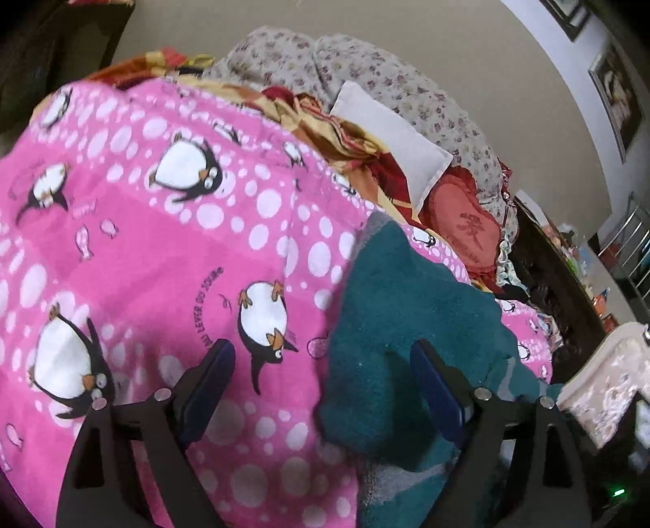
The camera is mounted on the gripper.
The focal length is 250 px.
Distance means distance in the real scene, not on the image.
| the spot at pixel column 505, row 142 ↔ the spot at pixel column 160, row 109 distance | 1.366 meters |
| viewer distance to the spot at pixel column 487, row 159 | 0.717 meters |
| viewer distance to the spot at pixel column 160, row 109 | 0.138 meters |
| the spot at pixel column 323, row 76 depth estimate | 0.579 meters |
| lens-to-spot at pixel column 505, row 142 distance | 0.868 meters |
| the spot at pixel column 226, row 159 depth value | 0.149 meters |
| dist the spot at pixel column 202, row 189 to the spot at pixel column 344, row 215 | 0.238 meters |
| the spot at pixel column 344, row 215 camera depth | 0.349 meters |
